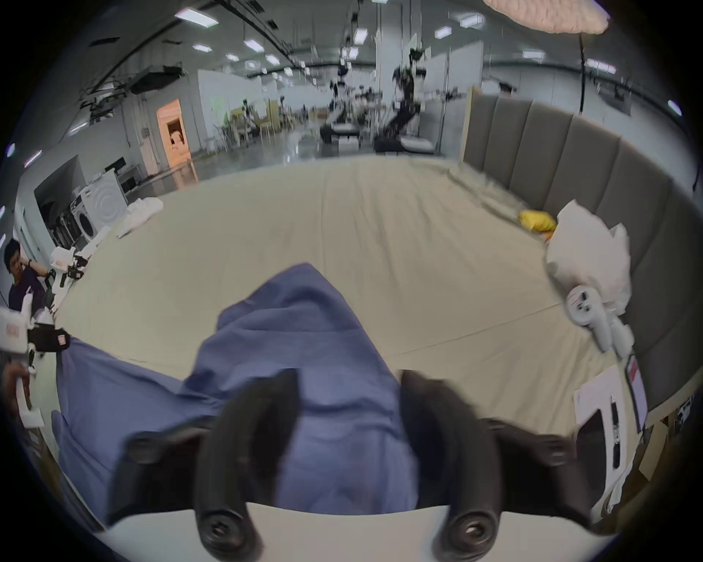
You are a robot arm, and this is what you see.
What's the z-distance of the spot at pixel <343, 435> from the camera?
149 millimetres
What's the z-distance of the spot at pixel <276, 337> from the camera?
209 millimetres
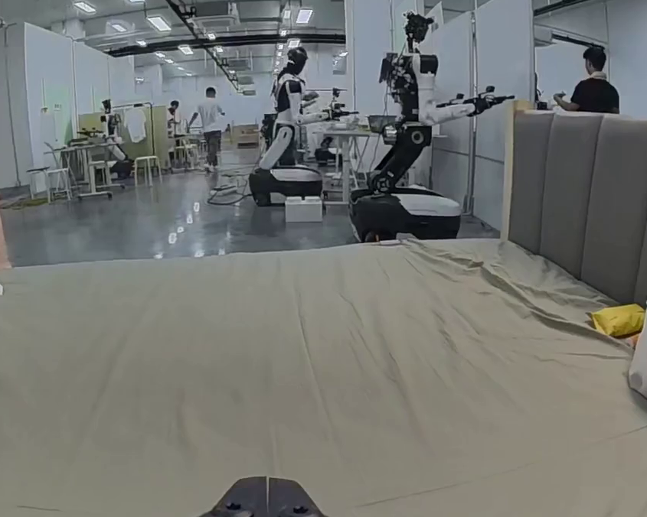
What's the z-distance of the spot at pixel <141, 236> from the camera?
3448 millimetres
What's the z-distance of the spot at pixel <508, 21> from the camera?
2543 millimetres
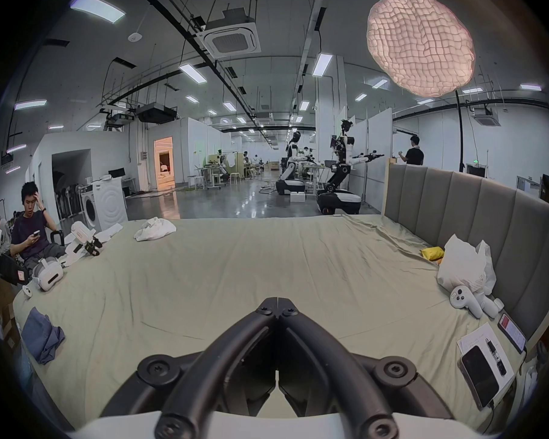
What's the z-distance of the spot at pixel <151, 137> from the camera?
5624 millimetres
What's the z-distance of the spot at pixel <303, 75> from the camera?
4707 millimetres
